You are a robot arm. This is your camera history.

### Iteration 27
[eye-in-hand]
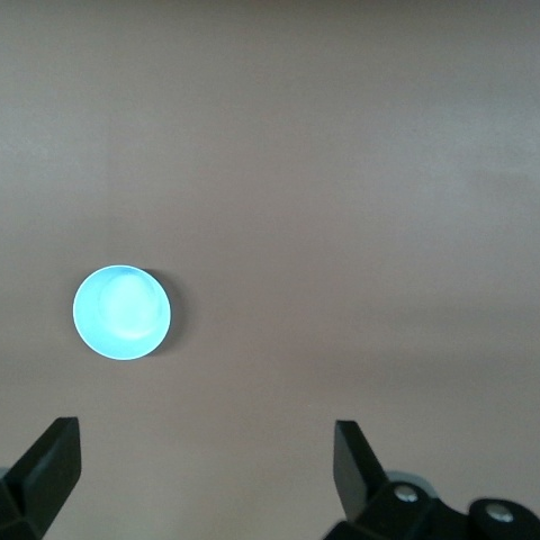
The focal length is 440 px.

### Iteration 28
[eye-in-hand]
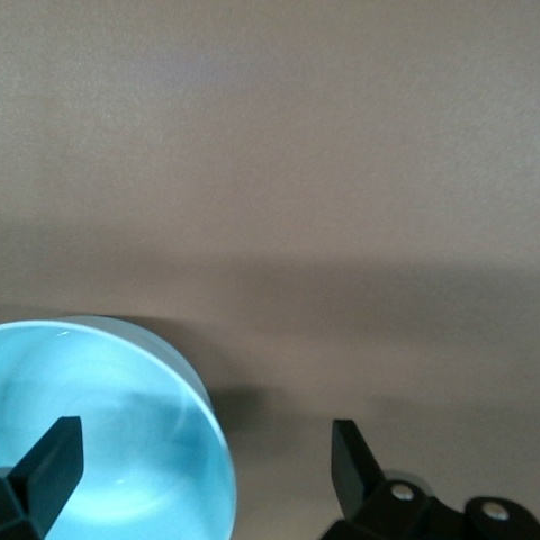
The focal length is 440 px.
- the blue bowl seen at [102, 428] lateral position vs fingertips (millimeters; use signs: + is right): -48
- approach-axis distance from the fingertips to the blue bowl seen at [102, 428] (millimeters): 22
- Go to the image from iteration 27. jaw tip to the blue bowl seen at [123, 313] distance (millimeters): 437
